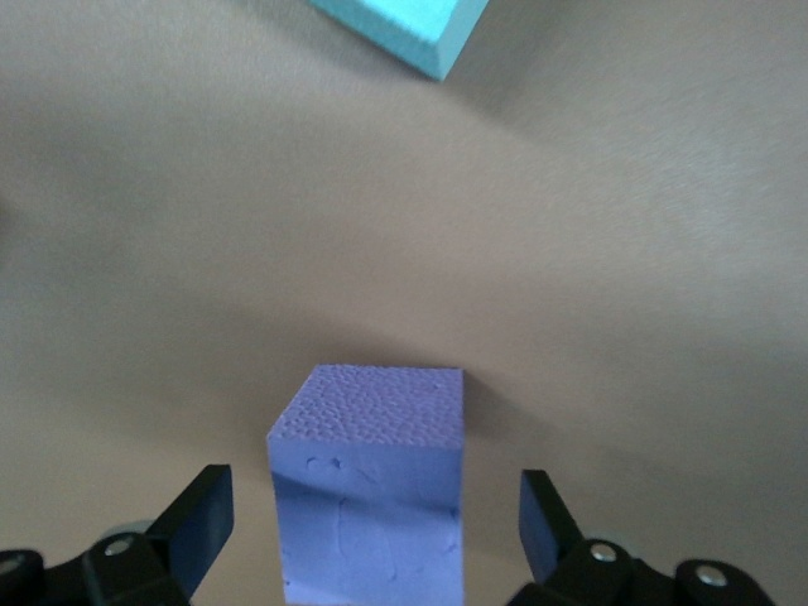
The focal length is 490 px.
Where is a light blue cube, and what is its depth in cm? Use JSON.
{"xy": [424, 32], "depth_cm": 11.0}
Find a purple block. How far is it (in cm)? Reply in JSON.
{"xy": [366, 445], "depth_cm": 13.8}
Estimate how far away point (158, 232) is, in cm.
19.0
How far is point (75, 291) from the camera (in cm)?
20.1
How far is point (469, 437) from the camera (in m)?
0.20
